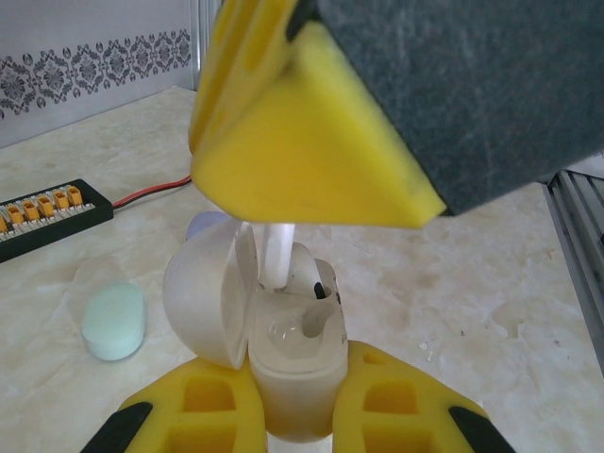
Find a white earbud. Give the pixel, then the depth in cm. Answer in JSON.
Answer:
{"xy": [276, 253], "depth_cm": 8.6}

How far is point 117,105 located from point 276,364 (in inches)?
27.18

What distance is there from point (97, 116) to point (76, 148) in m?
0.120

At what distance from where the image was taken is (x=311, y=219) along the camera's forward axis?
0.061 m

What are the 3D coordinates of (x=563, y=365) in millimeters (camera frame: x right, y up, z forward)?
(225, -114, 307)

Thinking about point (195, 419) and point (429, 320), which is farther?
point (429, 320)

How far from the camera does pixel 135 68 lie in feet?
2.132

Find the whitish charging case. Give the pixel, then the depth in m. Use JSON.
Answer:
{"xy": [293, 363], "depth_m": 0.069}

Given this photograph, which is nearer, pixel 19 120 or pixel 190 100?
pixel 19 120

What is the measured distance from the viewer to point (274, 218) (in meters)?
0.065

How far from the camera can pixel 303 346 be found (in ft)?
0.242

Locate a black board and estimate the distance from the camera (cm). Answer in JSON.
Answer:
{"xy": [47, 212], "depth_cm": 36.1}

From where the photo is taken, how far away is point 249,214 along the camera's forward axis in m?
0.066

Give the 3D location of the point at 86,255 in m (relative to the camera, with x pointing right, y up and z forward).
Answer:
(-0.196, -0.024, 0.345)

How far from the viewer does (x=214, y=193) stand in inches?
2.51

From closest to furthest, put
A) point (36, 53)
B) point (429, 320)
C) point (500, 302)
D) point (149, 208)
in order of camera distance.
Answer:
1. point (429, 320)
2. point (500, 302)
3. point (149, 208)
4. point (36, 53)

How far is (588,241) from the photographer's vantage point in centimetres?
47.7

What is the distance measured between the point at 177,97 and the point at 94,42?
0.570 feet

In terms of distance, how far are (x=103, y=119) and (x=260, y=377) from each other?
2.086ft

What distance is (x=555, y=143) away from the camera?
51 millimetres

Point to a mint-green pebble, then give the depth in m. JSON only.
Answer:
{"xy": [113, 321], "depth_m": 0.261}
